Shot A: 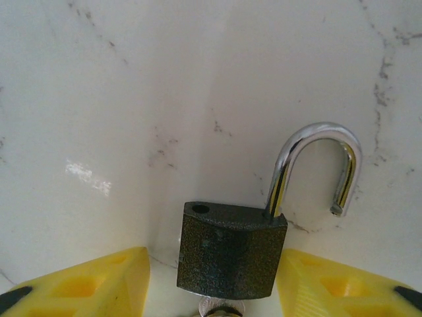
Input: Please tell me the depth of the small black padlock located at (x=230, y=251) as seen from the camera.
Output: 7.8 cm
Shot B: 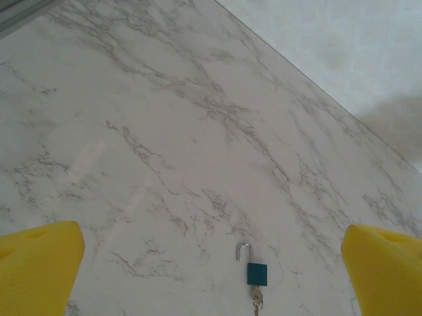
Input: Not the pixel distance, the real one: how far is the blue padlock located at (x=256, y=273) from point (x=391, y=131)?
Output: 43.4 cm
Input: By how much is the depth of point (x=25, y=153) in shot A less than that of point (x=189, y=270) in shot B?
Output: 19.9 cm
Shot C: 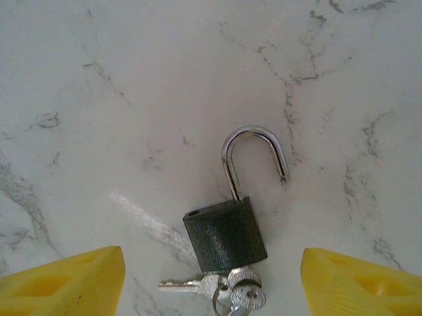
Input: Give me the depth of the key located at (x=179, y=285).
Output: 13.5 cm
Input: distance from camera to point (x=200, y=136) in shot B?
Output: 35.2 cm
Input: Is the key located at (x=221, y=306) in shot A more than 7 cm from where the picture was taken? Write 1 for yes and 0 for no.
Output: 1
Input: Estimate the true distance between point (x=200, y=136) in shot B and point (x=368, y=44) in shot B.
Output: 32.5 cm
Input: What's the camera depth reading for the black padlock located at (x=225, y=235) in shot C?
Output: 11.2 cm
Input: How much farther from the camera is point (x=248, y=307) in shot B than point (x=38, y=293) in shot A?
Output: 23.5 cm
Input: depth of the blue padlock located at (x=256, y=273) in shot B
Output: 30.6 cm
